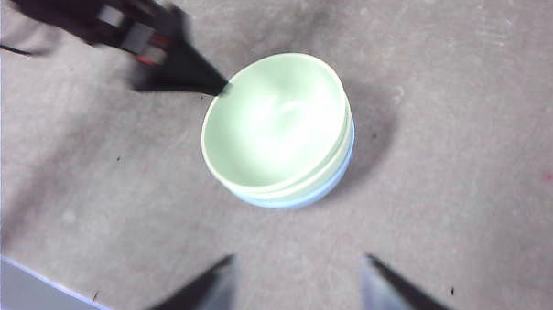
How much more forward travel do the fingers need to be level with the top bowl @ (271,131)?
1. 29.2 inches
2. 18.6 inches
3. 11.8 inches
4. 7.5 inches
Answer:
3
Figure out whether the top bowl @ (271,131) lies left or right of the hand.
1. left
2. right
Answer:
1
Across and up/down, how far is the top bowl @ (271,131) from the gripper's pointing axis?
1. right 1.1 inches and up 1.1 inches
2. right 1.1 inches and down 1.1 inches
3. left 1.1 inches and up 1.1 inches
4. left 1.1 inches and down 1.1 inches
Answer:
4
